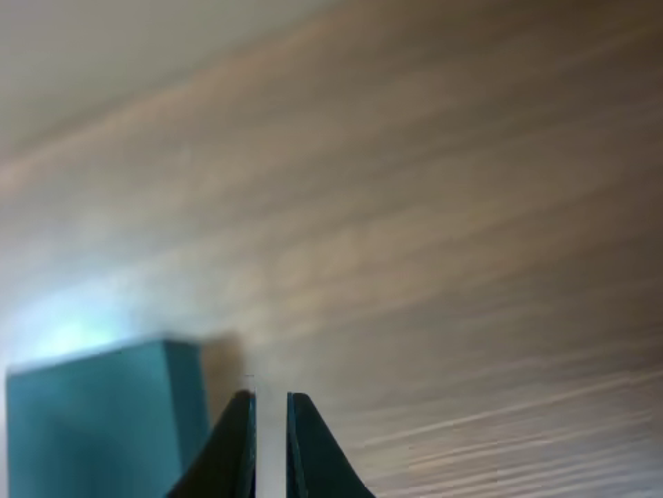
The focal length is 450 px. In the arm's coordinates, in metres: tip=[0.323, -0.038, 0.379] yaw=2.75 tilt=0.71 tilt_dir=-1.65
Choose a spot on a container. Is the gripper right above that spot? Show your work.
Container: pixel (104, 414)
Where the gripper would land: (369, 371)
Offset right in the picture ≈ -0.257 m
Offset up in the picture ≈ -0.044 m
Picture right, in the arm's axes = (cos(yaw), sin(yaw)) = (cos(2.75), sin(2.75)) = (-0.924, 0.382)
Picture up, in the arm's axes = (-sin(yaw), cos(yaw)) = (-0.382, -0.924)
Move = offset right × picture right + offset up × picture up = -0.257 × (-0.924, 0.382) + (-0.044) × (-0.382, -0.924) = (0.254, -0.058) m
Target = tip + move = (0.323, -0.038) + (0.254, -0.058) = (0.577, -0.096) m
Length of the move = √(0.254² + (-0.058)²) = 0.261 m
Lined up (within 0.02 m)? 0.261 ≥ 0.02, so no
